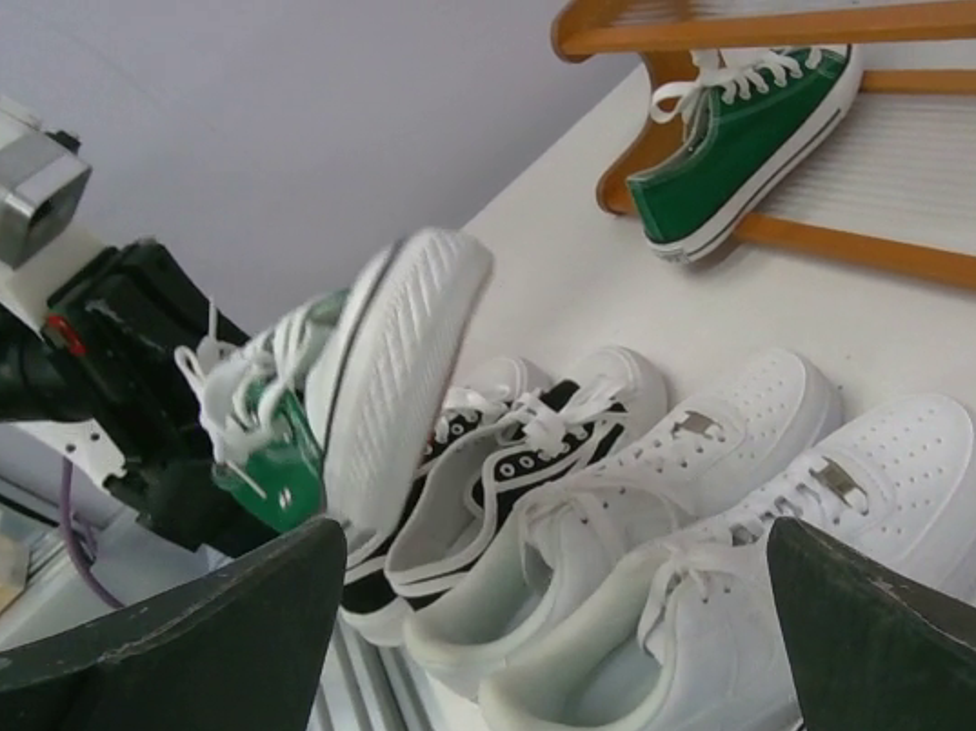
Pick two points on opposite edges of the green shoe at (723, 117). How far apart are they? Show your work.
True size ≈ 10.2 cm
Opposite edges: (689, 82), (782, 177)
Apparent size = √((782 − 689)² + (177 − 82)²) = 133 px
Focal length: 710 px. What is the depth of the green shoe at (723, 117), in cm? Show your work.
Distance = focal length × true size / apparent size = 710 × 10.2 / 133 = 54.5 cm
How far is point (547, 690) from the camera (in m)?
0.339
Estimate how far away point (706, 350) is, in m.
0.530
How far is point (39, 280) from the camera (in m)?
0.302
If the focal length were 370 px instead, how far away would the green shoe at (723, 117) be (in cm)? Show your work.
Distance = focal length × true size / apparent size = 370 × 10.2 / 133 = 28.4 cm
